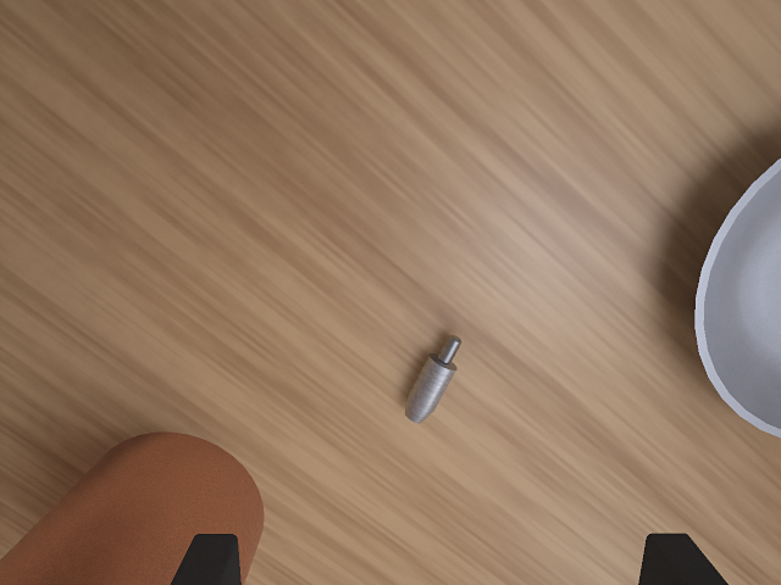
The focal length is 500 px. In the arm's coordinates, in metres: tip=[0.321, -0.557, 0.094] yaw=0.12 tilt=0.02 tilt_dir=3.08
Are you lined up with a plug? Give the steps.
Plug: pixel (432, 382)
Where the gripper would land: (414, 336)
Error right in the picture: about 0.007 m
Error up in the picture: about -0.014 m
Picture right, in the arm's axes = (cos(yaw), sin(yaw)) = (cos(0.12), sin(0.12)) = (0.993, 0.120)
Picture up, in the arm's axes = (-sin(yaw), cos(yaw)) = (-0.120, 0.993)
Move = error right * picture right + error up * picture up = 0.007 * (0.993, 0.120) + (-0.014) * (-0.120, 0.993) = (0.009, -0.013) m
Goal = tip + move = (0.321, -0.557) + (0.009, -0.013) = (0.330, -0.570) m
Distance to move = sqrt(0.009^2 + (-0.013)^2) = 0.016 m
Lined up (within 0.02 m)? 0.016 < 0.02, so yes
